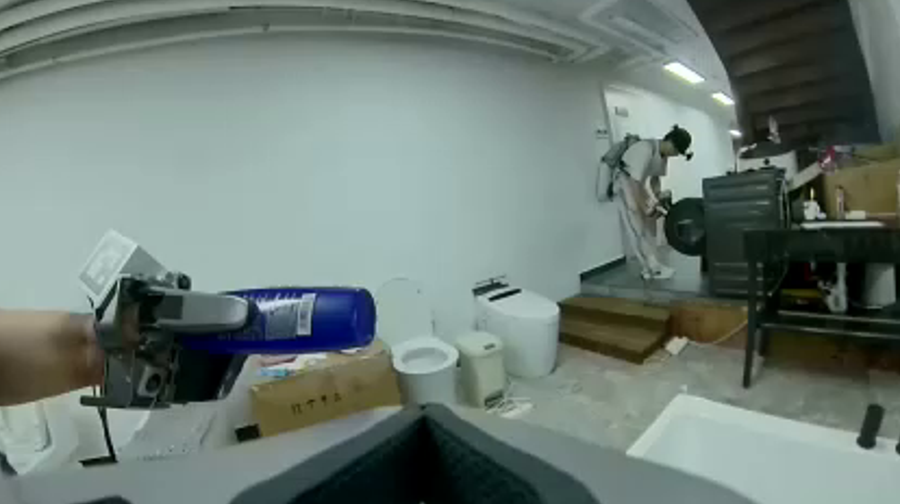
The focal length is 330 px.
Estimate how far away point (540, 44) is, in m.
2.629
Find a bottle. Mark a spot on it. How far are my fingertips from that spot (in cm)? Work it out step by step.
Where the fingertips would meet: at (401, 399), depth ≈ 10.7 cm
Bottle: at (290, 320), depth ≈ 22.5 cm
Ahead = object depth - fingertip depth = 22.5 - 10.7 = 11.8 cm
Right of the fingertips ≈ -8.8 cm
Down from the fingertips ≈ 0.2 cm
Straight-line distance = √(ahead² + right² + down²) = √(11.8² + (-8.8)² + 0.2²) = 14.7 cm
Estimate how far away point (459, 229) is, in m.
2.402
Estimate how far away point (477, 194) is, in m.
2.473
